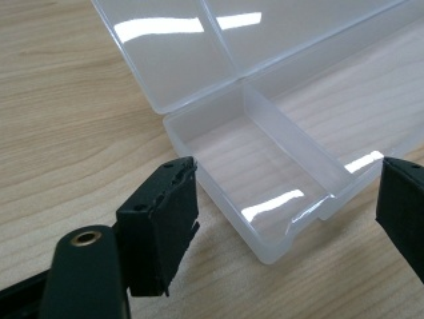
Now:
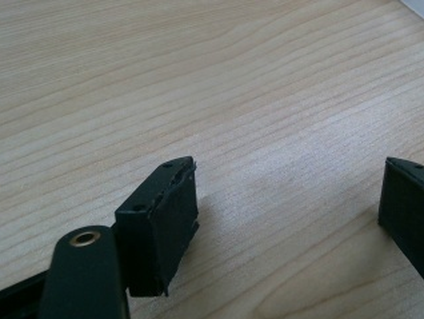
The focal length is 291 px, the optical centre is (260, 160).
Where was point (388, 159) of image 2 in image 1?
on the gripper
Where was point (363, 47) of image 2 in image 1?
[253, 174]
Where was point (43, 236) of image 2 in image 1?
out of view
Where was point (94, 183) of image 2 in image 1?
out of view
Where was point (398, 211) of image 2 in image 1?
on the gripper
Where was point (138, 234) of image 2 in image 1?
on the gripper
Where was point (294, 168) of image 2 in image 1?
out of view
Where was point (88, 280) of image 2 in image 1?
on the gripper
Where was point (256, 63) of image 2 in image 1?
[120, 198]
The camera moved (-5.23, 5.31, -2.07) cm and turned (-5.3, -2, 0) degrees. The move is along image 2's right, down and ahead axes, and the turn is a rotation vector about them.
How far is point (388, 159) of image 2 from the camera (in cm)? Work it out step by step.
Same point in image 1: it moves with the camera, so can't triangulate
Estimated depth ~ 8.6 cm
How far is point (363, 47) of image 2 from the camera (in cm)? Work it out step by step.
Same point in image 1: (253, 174)
Lens distortion: small
Corrected for the turn = (253, 174) rotated by (5.3, 2, 0) degrees = (263, 147)
Shift in x = 263 - 363 = -100 px
Pixels from centre = 263 - 260 = 3 px
Depth = (focal length * move right - pixels from centre * move ahead) / shift = (291 * (-5.23) - 3 * (-2.07)) / (-100) = (-1521.93 - (-6.21)) / (-100) = -1515.72 / (-100) = 15.2 cm
